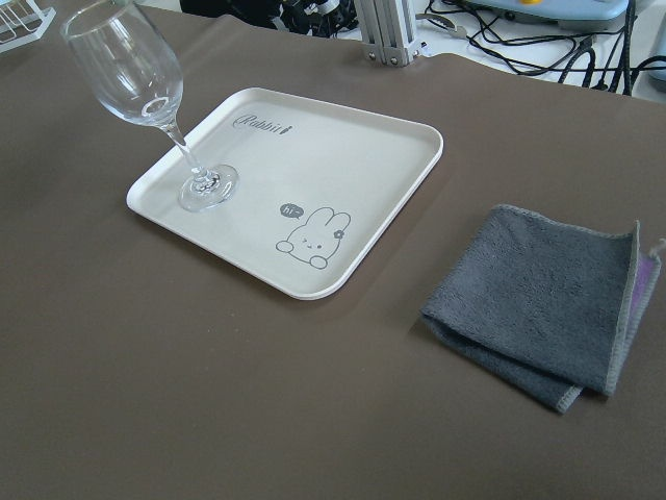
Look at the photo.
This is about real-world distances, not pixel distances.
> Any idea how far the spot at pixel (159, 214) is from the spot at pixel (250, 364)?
approx. 9.0 inches
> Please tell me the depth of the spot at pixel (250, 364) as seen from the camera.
approx. 14.8 inches
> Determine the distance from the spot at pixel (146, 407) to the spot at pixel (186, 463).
approx. 2.5 inches
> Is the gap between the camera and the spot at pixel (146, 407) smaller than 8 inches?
no
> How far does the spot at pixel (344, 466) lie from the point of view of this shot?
approx. 12.2 inches
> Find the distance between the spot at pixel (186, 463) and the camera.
approx. 13.4 inches
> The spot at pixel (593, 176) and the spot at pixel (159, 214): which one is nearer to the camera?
the spot at pixel (593, 176)
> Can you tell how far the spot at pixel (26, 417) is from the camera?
approx. 15.9 inches
